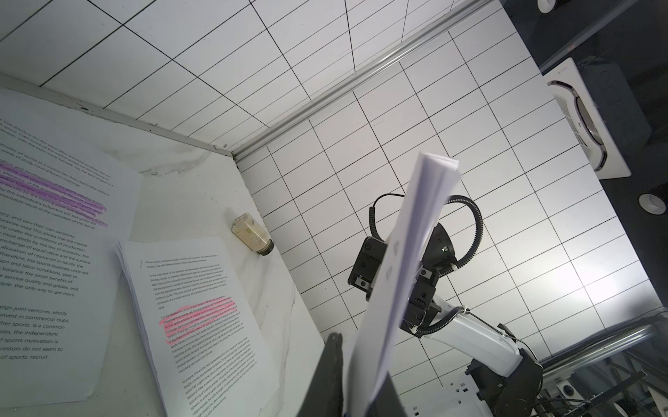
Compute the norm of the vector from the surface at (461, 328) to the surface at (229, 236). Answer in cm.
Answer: Straight line: 49.5 centimetres.
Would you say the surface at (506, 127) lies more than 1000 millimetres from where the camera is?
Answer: no
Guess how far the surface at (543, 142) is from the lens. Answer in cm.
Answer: It's roughly 66.0 centimetres from the lens.
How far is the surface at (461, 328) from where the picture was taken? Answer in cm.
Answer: About 38.5 centimetres from the camera.
